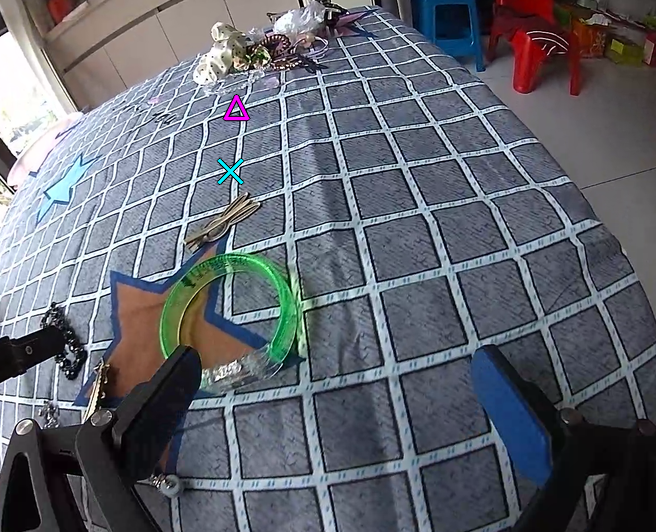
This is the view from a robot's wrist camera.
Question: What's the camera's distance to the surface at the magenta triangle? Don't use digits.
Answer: Two hundred eighty-six millimetres

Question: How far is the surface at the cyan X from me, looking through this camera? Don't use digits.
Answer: Two hundred thirty-two millimetres

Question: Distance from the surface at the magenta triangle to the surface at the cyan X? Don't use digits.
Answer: One hundred three millimetres

